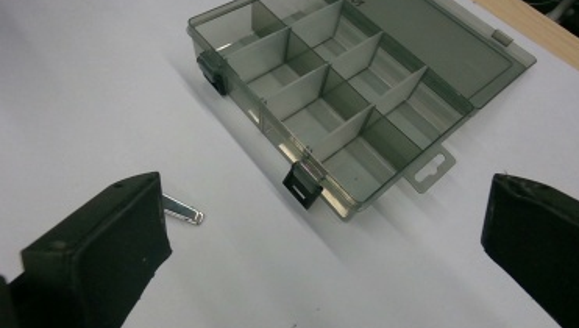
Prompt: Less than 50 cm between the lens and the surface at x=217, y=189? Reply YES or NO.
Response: YES

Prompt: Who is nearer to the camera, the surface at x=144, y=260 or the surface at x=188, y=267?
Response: The surface at x=144, y=260

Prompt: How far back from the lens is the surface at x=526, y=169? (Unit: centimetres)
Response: About 28.2 cm

